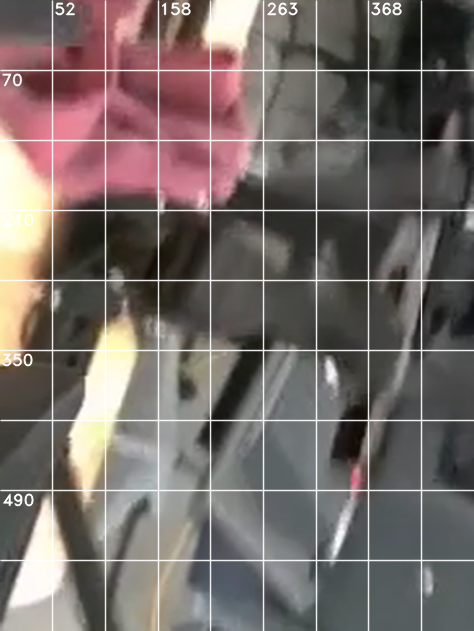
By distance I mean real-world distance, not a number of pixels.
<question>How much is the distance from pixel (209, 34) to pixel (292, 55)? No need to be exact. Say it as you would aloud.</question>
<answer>eighty-five inches</answer>
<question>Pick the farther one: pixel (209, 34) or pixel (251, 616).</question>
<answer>pixel (251, 616)</answer>
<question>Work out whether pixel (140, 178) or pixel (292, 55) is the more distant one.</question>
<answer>pixel (292, 55)</answer>
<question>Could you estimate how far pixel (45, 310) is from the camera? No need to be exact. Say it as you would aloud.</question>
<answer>twenty-nine inches</answer>
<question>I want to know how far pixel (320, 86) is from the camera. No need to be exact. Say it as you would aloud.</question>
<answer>one hundred twenty-three inches</answer>
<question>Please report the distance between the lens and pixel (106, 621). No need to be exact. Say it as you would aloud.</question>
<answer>twenty-eight inches</answer>
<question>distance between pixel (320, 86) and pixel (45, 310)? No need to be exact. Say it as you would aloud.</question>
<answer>one hundred two inches</answer>
